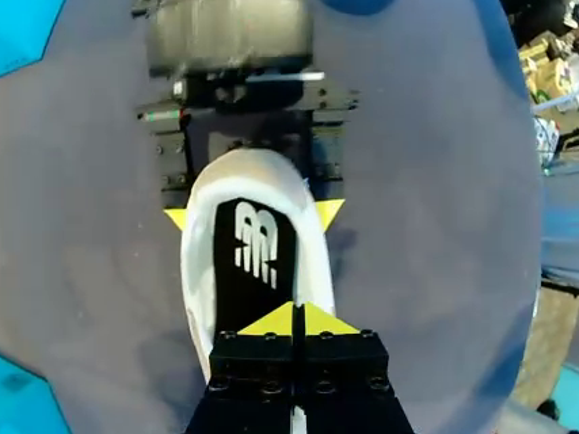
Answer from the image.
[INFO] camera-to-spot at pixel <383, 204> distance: 9.8 inches
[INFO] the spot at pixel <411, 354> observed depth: 10.0 inches
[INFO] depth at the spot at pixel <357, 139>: 9.6 inches
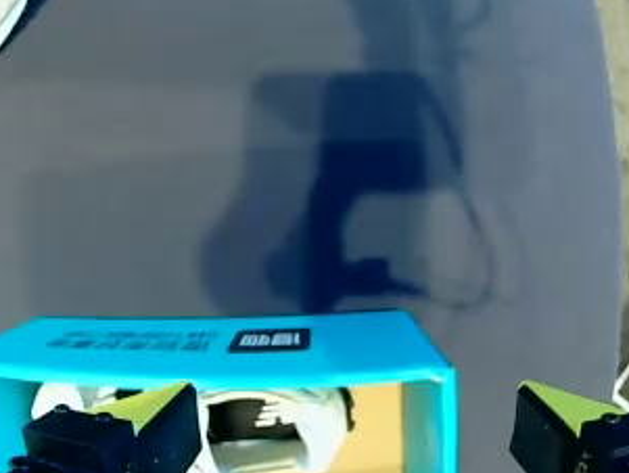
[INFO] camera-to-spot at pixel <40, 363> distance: 10.0 inches
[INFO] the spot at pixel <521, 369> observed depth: 14.8 inches
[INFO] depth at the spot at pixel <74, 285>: 14.9 inches
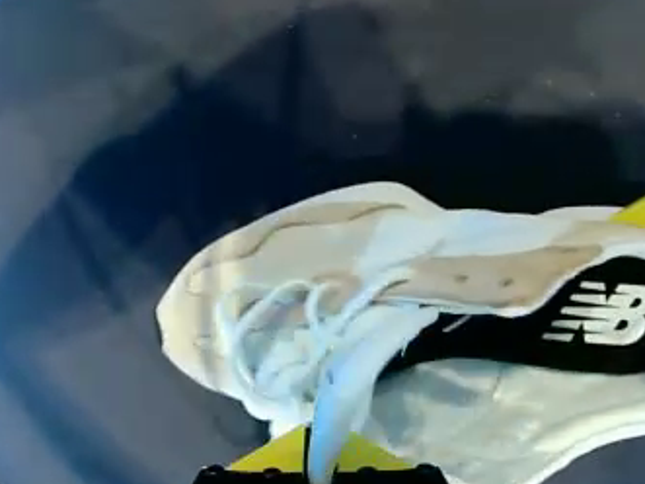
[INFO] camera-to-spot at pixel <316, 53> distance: 8.4 inches
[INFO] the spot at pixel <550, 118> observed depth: 7.4 inches
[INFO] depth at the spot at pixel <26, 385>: 13.0 inches
